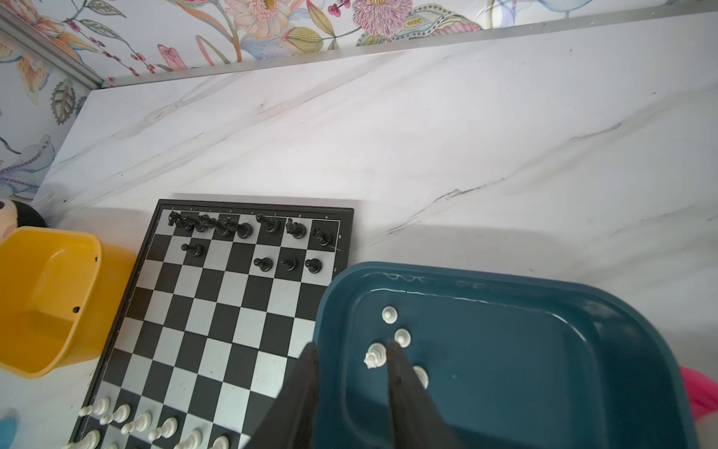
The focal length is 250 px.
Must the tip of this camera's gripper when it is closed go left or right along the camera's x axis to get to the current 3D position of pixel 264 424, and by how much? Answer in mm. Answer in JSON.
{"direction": "left", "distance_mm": 19}

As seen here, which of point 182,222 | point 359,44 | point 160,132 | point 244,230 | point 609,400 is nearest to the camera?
point 609,400

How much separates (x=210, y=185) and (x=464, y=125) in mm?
382

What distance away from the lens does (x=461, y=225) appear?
28.0 cm

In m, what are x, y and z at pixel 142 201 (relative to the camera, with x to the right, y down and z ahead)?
(-0.355, -0.018, 0.432)

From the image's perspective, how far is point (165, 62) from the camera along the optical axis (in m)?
0.552

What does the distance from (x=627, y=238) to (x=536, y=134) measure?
12.8 centimetres

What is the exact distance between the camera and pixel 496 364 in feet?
0.756

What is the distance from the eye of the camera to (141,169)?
460 millimetres

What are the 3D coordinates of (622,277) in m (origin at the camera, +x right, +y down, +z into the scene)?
(0.248, 0.055, 0.228)

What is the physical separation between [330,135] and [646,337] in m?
0.353

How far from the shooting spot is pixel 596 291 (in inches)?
6.97

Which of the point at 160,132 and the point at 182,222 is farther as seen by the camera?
the point at 160,132

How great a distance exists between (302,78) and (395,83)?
6.30 inches

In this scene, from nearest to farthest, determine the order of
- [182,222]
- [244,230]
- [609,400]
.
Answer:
[609,400] < [244,230] < [182,222]

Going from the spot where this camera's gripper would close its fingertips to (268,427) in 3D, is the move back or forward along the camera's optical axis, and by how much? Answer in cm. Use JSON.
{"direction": "back", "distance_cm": 3.5}

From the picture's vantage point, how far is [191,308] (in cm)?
31.4

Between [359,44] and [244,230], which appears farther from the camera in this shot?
[359,44]

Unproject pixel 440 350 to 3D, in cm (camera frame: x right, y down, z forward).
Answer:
(8.9, 12.6, 24.5)

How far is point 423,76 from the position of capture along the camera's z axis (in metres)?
0.357

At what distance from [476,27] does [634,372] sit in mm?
421

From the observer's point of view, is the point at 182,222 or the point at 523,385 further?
the point at 182,222

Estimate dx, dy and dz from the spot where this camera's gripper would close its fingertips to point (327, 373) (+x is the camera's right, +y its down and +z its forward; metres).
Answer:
(-0.019, 0.089, 0.139)

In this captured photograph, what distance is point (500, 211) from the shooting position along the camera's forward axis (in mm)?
273

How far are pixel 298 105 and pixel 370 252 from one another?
0.255 meters

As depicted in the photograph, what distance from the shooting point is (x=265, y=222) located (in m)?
0.298

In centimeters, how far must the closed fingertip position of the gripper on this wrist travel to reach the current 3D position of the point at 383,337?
18.5
